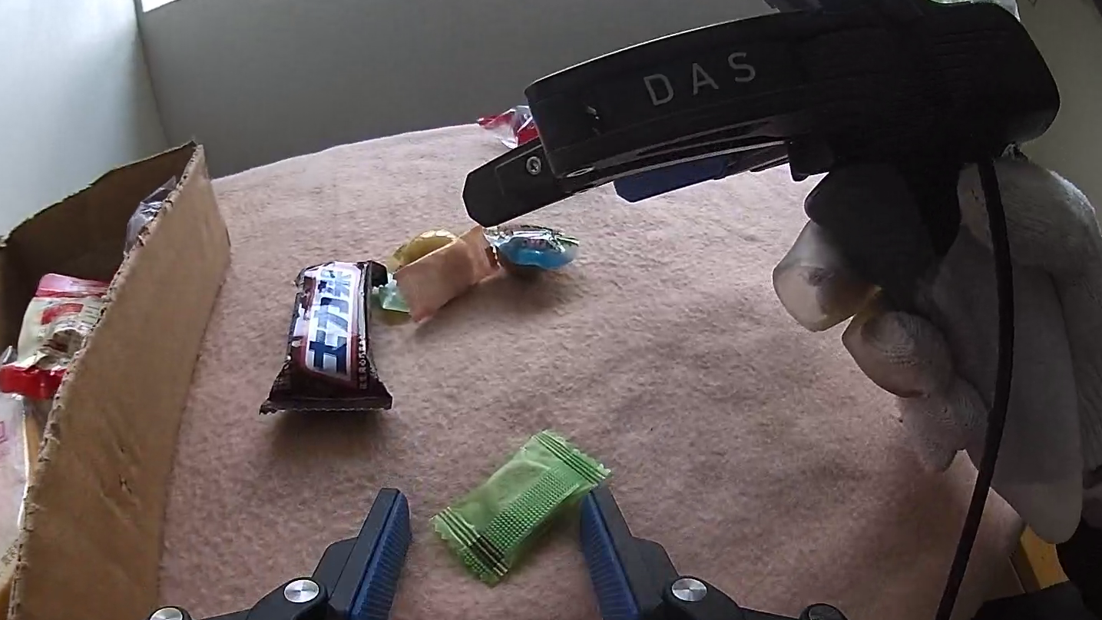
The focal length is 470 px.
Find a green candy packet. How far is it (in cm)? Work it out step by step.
Position in the image: (520, 503)
Endpoints: (493, 473), (547, 529)
Size in the image = sqrt((547 - 493)^2 + (529 - 473)^2) = 78 px
Real size: about 2.1 cm
Distance = focal length * real size / size in the image = 470 * 2.1 / 78 = 12.7 cm
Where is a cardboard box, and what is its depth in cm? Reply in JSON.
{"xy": [119, 359], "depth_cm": 9.8}
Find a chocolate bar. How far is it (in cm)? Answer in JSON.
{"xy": [331, 341], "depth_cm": 14.4}
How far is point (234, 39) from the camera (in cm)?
48.1
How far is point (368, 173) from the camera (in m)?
0.27
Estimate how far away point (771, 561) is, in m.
0.11
